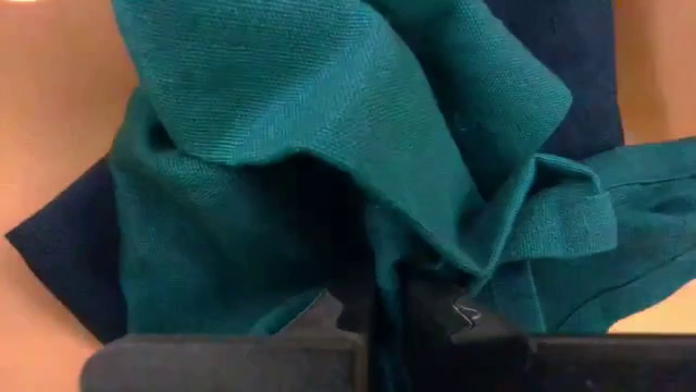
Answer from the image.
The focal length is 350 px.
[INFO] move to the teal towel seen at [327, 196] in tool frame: left 1.6 centimeters, up 2.3 centimeters, back 0.5 centimeters
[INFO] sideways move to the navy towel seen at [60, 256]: left 9.1 centimeters
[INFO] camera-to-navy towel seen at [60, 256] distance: 9.7 centimeters
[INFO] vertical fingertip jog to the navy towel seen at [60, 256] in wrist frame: up 0.8 centimeters
